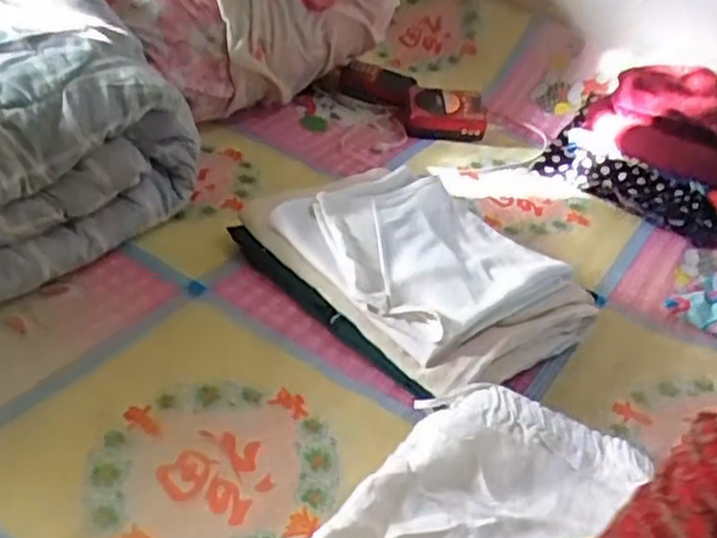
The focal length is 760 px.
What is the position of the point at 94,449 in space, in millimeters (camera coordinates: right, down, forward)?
(-216, 148, 614)

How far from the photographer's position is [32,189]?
72.7 centimetres

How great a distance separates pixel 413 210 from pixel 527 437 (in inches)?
12.21

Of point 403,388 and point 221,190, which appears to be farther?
point 221,190

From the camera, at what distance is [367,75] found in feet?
4.055

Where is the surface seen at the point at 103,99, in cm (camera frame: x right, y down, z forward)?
(-25.7, -17.1, 75.9)

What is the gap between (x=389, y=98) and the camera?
121.4cm

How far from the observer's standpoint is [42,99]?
734 mm

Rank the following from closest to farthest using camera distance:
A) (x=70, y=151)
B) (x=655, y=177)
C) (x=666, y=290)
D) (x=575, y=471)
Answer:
(x=575, y=471) < (x=70, y=151) < (x=666, y=290) < (x=655, y=177)

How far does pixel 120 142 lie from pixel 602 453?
553 mm

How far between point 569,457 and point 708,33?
2.875ft

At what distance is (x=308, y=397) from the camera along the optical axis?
2.255ft

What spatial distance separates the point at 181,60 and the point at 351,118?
293 mm

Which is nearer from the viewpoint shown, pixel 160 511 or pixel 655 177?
pixel 160 511

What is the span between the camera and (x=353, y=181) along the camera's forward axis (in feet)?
2.933

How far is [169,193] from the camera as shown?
86.1 cm

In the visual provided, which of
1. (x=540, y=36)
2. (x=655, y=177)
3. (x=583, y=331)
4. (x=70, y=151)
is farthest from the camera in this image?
(x=540, y=36)

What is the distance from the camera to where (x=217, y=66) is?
3.303 feet

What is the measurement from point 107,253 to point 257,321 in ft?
0.593

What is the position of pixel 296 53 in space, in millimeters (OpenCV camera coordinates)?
(-91, -315, 1120)

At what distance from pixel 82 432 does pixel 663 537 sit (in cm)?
45.2

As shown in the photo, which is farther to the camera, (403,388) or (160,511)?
(403,388)

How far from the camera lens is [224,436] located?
0.641 m
